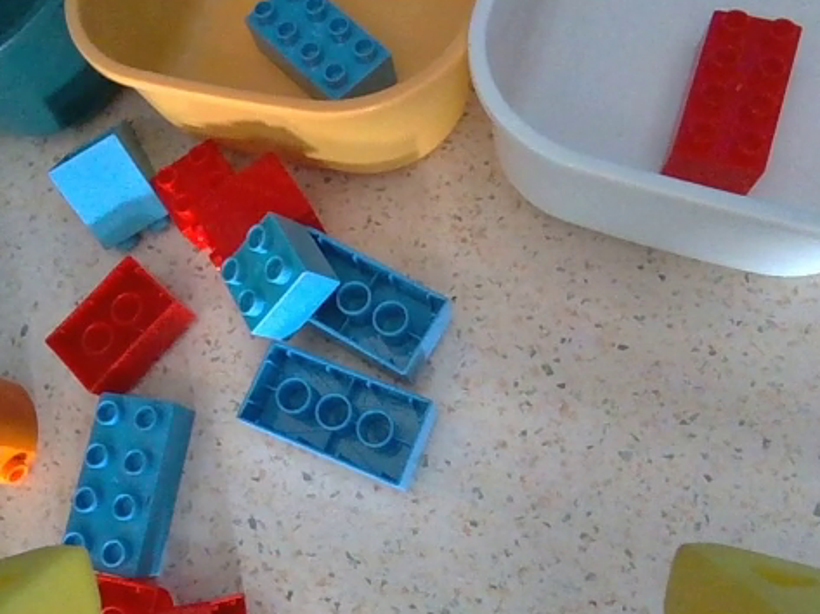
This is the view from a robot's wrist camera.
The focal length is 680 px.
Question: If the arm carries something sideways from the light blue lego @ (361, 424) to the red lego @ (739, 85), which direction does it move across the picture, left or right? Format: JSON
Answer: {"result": "right"}

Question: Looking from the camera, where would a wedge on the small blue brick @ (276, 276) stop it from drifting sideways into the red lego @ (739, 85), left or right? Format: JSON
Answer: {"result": "right"}

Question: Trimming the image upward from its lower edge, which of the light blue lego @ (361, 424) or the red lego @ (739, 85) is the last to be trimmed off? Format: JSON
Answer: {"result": "the red lego"}

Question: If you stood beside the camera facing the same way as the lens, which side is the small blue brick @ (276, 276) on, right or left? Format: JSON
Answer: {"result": "left"}

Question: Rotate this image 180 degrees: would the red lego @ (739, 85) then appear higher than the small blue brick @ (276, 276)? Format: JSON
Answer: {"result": "no"}

